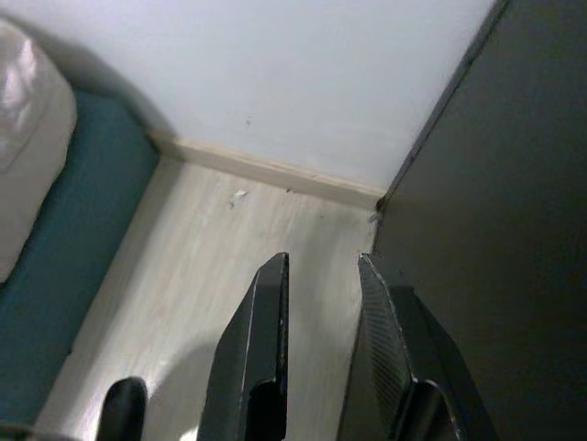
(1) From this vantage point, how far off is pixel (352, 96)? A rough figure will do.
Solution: 48 centimetres
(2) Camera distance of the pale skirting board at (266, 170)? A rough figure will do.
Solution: 73 centimetres
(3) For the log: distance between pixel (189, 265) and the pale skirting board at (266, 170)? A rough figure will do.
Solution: 24 centimetres
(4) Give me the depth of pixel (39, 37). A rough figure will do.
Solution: 57 centimetres
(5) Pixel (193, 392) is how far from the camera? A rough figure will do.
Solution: 64 centimetres
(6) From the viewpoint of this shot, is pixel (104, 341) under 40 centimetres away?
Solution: no
